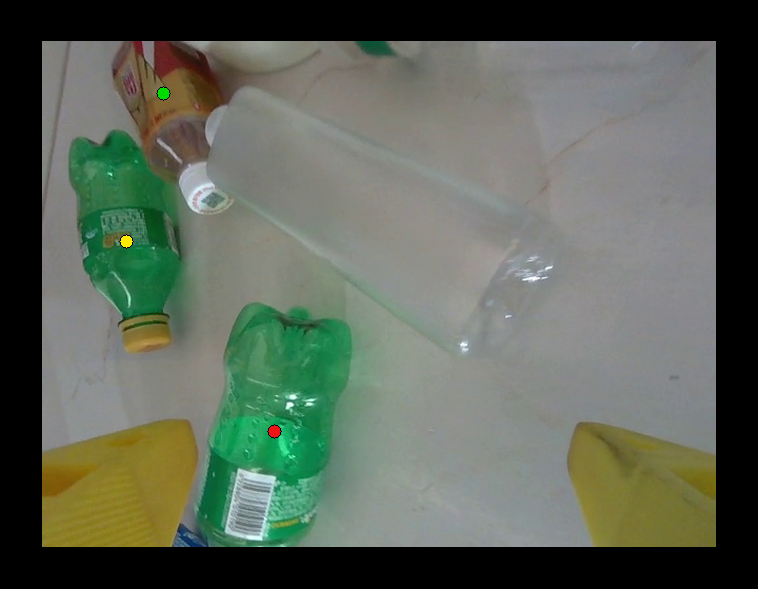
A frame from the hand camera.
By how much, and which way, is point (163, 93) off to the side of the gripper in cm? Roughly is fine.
Left 13 cm.
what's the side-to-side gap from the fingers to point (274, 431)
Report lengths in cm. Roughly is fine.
Left 5 cm.
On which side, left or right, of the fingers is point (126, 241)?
Left.
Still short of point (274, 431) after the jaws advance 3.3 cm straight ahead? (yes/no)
Yes.
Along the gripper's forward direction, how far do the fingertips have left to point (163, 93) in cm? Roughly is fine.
21 cm.
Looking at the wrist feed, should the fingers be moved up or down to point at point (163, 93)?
Up.
